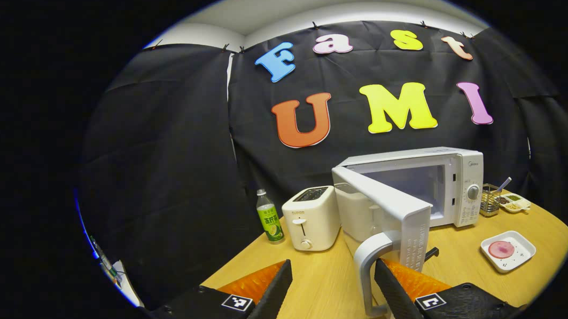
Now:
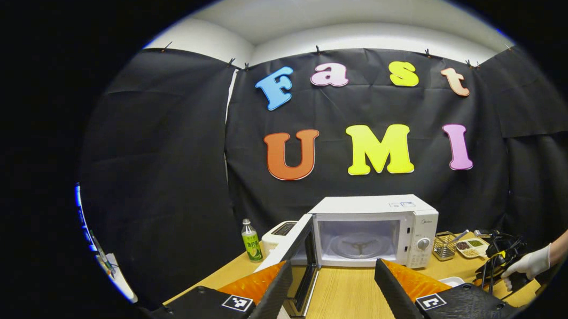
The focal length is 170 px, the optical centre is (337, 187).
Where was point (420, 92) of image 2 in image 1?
[426, 54]
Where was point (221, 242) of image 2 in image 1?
[234, 228]
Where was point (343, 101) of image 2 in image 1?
[352, 64]
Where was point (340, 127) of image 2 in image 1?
[352, 88]
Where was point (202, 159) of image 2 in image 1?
[205, 138]
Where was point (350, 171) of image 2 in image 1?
[371, 129]
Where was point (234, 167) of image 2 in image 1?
[242, 144]
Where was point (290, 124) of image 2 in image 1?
[298, 91]
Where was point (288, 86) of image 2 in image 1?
[290, 58]
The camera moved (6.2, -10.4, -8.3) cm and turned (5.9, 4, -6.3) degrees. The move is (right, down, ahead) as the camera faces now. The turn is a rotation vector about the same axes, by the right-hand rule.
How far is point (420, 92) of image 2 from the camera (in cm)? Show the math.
In image 1: (426, 54)
Lens distortion: too large to triangulate
Depth: about 76.6 cm
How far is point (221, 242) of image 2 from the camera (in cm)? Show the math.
In image 1: (234, 228)
Lens distortion: too large to triangulate
Depth: about 72.4 cm
